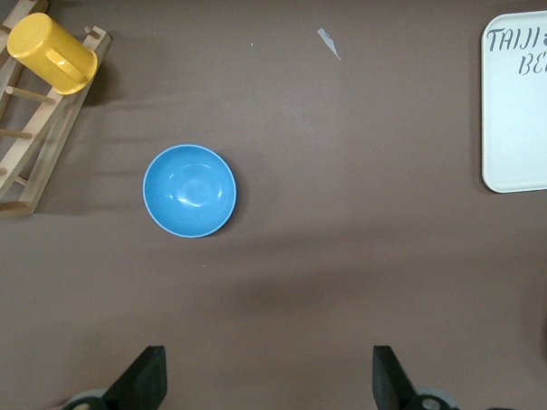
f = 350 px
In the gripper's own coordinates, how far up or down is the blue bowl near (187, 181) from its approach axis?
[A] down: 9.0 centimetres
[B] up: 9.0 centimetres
[B]
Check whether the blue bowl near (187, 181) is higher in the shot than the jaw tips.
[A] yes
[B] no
[A]
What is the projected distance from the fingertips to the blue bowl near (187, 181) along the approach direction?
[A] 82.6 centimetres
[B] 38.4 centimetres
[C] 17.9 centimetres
[B]
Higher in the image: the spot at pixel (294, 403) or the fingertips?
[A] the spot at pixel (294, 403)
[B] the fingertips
[B]
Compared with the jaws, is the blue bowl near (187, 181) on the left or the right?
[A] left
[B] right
[A]
